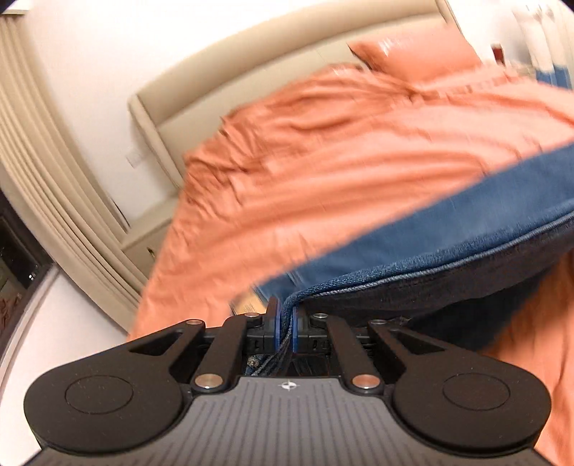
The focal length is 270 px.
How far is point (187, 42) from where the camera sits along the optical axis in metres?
1.03

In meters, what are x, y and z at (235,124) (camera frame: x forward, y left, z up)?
(1.029, 0.209, 0.470)

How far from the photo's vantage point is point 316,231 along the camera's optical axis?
1.720ft

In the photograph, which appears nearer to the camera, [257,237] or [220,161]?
[257,237]

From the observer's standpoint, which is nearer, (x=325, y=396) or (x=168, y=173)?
(x=325, y=396)

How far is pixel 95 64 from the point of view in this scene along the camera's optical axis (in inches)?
38.69

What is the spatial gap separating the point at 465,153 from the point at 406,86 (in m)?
0.56

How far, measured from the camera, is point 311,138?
901mm

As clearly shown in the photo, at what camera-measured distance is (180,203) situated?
1.15 meters

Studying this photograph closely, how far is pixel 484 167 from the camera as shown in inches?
17.45

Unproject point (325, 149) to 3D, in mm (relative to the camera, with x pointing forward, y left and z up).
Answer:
(804, -122, 280)

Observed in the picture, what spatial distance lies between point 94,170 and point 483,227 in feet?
6.02

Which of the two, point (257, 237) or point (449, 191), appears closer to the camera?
point (449, 191)

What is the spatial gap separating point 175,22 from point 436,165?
137.7 cm

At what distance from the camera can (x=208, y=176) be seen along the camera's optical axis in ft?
3.37

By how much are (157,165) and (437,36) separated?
170.2 cm

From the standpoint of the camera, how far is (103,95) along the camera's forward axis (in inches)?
43.17

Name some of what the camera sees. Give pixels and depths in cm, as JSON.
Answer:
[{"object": "pants", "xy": [448, 229], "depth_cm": 38.9}, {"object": "rumpled orange bedspread", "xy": [323, 151], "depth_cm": 80.5}]
